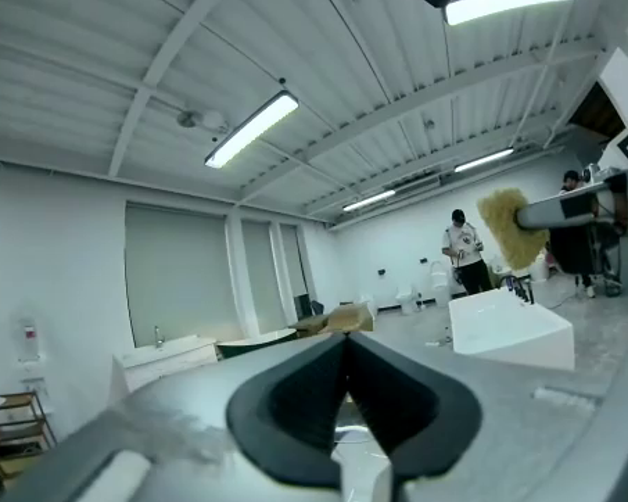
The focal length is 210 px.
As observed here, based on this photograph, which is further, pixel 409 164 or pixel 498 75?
pixel 409 164

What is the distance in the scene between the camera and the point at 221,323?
2.98 meters

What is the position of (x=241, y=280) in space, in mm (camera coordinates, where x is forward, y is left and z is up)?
(3312, 1153, -486)

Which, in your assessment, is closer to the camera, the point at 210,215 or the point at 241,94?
the point at 241,94

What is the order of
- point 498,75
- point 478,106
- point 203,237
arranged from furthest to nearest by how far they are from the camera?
point 203,237
point 478,106
point 498,75

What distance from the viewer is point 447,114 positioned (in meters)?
2.04

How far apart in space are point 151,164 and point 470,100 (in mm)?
4060

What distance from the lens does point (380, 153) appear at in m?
2.86

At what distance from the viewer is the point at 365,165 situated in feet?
10.51

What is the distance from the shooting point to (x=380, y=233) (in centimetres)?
470.3

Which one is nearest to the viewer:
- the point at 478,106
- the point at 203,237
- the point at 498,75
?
the point at 498,75

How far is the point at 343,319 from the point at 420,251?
7.812 feet

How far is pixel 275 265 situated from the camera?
4107 mm

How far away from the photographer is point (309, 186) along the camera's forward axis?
367.4 centimetres

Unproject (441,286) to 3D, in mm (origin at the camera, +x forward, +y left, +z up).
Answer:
(3920, -2661, -806)

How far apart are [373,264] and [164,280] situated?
4.13 metres

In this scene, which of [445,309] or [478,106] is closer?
[478,106]

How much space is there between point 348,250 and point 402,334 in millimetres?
2508

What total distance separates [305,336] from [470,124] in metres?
4.21

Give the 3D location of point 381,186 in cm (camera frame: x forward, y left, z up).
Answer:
(388.8, -135.5, 128.8)

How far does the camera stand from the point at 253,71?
129.5 centimetres

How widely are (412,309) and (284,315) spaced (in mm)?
2714

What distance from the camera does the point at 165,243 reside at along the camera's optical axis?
257.3 centimetres
